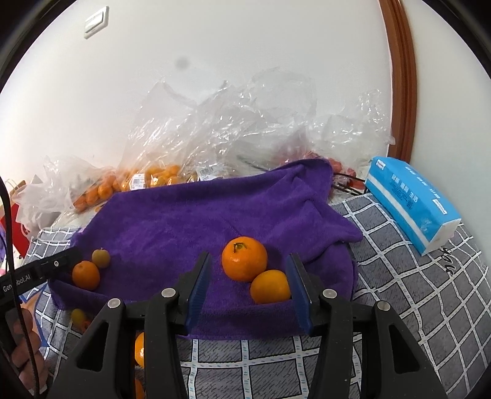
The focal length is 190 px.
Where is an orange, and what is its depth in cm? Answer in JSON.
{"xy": [244, 257], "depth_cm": 15.8}
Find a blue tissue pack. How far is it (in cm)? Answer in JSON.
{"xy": [410, 198], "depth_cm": 17.2}
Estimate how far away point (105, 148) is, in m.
0.384
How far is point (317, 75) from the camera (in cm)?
32.5
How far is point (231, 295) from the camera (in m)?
0.161
